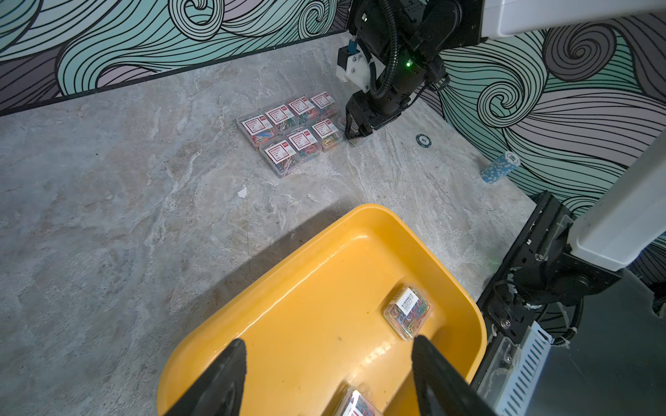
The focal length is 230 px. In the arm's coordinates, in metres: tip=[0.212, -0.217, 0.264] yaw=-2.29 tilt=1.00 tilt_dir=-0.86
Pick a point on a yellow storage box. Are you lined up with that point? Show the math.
Yellow storage box: pixel (317, 317)
Spot straight below the gripper: (288, 351)
Gap right in the image ~ 0.037 m
Gap up in the image ~ 0.039 m
Image right, in the arm's axes = (cos(yaw), sin(yaw)) = (cos(-2.29), sin(-2.29)) = (-0.659, -0.752)
Image up, in the arm's axes = (-sin(yaw), cos(yaw)) = (0.752, -0.659)
Move = gap right * image right + gap up * image up = 0.037 * (-0.659, -0.752) + 0.039 * (0.752, -0.659) = (0.005, -0.054) m
Goal = tip + move = (0.212, -0.217) + (0.005, -0.054) = (0.217, -0.271) m
Distance to move = sqrt(0.005**2 + (-0.054)**2) = 0.054 m
Lined up (within 0.02 m)? 0.054 >= 0.02, so no
